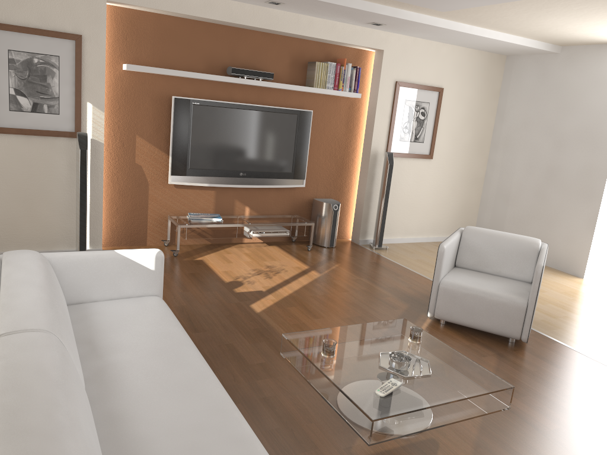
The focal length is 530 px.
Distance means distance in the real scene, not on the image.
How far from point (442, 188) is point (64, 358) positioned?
5.87 meters

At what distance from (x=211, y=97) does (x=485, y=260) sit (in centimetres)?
315

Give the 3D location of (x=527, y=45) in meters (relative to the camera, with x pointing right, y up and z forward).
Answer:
(2.54, 2.06, 5.95)

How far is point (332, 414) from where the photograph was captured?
282cm

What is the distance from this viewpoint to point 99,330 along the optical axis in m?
2.67

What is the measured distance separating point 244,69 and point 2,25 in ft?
7.08

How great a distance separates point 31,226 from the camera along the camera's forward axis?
4733 millimetres

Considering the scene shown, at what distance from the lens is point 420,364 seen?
280cm

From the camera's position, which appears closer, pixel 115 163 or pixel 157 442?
pixel 157 442

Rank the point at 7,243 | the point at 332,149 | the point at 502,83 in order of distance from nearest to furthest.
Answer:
the point at 7,243, the point at 332,149, the point at 502,83

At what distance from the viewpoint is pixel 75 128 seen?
4.68m

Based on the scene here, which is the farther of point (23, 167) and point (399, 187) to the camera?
point (399, 187)

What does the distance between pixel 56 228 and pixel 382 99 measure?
3.78 meters

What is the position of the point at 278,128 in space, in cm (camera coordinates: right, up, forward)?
(-27, 109, 581)

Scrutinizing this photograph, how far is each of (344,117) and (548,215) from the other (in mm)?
2763

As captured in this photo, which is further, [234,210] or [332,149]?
[332,149]

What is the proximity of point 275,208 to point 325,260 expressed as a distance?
3.07 feet

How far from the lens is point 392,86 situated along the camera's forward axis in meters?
6.18

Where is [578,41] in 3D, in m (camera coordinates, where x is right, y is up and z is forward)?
(3.03, 2.05, 5.79)

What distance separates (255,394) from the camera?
2.93 meters

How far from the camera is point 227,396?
2203mm

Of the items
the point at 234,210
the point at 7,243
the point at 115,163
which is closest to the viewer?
the point at 7,243

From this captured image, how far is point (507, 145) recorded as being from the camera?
6918 mm
